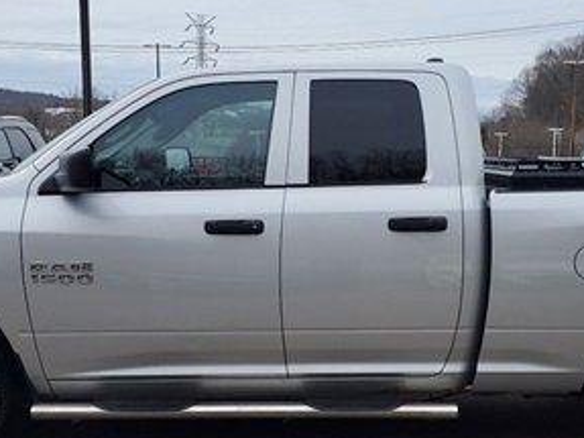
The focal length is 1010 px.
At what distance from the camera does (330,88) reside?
5130 millimetres

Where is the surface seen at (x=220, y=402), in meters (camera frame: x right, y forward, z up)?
(-0.35, 5.00, -0.91)

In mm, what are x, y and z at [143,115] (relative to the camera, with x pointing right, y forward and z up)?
(-727, 5090, 504)

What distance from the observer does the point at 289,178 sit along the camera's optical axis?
16.3 ft

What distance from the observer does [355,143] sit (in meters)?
5.04

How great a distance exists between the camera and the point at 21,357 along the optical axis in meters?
5.03

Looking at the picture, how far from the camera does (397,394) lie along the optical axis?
198 inches

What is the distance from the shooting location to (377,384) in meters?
5.01

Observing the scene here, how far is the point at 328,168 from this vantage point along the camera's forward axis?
197 inches

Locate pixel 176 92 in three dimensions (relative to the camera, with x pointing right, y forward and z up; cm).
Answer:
(-57, 511, 62)

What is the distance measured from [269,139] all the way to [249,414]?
135 centimetres

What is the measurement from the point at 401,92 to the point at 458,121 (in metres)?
0.32

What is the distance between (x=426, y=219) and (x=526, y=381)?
3.21 feet

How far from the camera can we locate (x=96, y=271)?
16.1 ft

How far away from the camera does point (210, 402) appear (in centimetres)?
500

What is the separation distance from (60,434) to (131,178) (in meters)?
1.68

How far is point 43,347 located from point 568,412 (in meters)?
3.30

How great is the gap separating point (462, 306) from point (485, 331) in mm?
172
